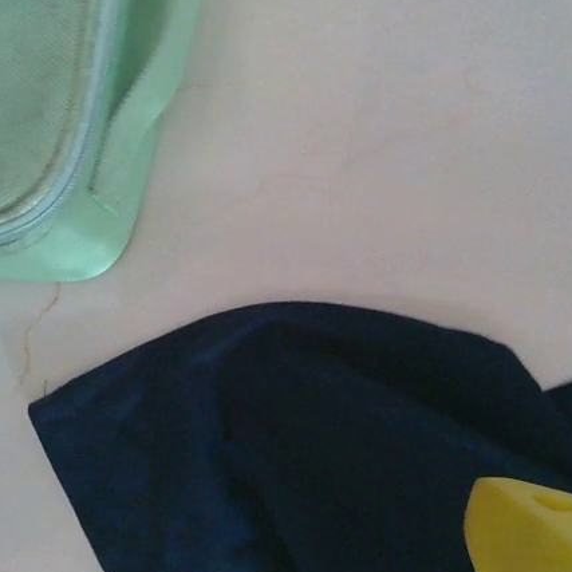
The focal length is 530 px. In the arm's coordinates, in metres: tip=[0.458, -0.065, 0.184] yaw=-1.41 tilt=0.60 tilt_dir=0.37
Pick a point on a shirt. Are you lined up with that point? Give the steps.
Shirt: pixel (320, 446)
Where the gripper would land if lowered vertically: (268, 431)
Error right in the picture ≈ 0.024 m
Error up in the picture ≈ -0.007 m
Picture right, in the arm's axes = (cos(yaw), sin(yaw)) = (cos(-1.41), sin(-1.41)) = (0.160, -0.987)
Picture up, in the arm's axes = (-sin(yaw), cos(yaw)) = (0.987, 0.160)
Move = error right × picture right + error up × picture up = 0.024 × (0.160, -0.987) + (-0.007) × (0.987, 0.160) = (-0.003, -0.025) m
Target = tip + move = (0.458, -0.065) + (-0.003, -0.025) = (0.455, -0.090) m
Length of the move = √((-0.003)² + (-0.025)²) = 0.025 m
Lined up (within 0.02 m)? 0.025 ≥ 0.02, so no
